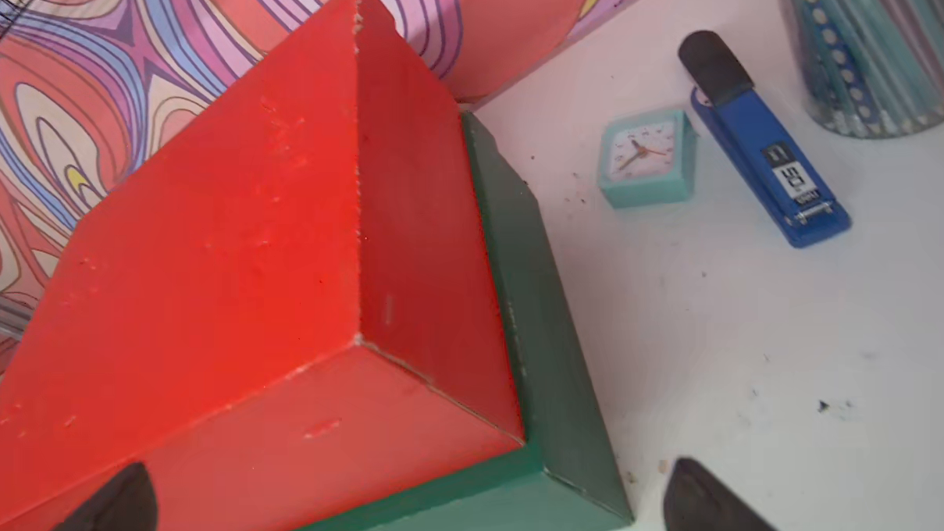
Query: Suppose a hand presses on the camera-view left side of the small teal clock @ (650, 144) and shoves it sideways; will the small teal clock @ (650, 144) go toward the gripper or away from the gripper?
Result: away from the gripper
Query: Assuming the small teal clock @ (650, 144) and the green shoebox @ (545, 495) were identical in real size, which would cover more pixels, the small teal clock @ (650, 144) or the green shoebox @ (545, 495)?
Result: the green shoebox
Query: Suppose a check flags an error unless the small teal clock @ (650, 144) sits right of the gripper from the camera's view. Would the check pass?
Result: yes
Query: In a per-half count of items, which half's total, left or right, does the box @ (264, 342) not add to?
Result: right
